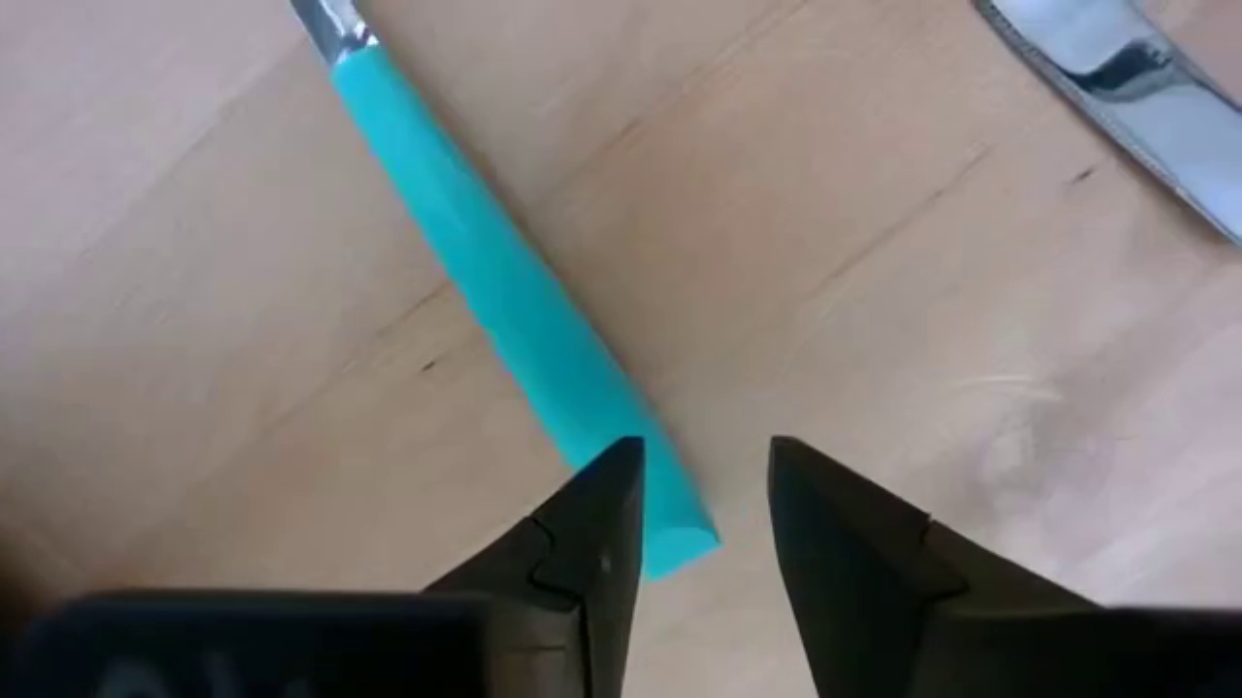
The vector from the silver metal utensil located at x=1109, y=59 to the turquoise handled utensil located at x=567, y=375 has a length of twelve centimetres.
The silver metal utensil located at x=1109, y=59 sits twelve centimetres from the camera.
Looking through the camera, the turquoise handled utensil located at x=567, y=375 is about twelve centimetres away.
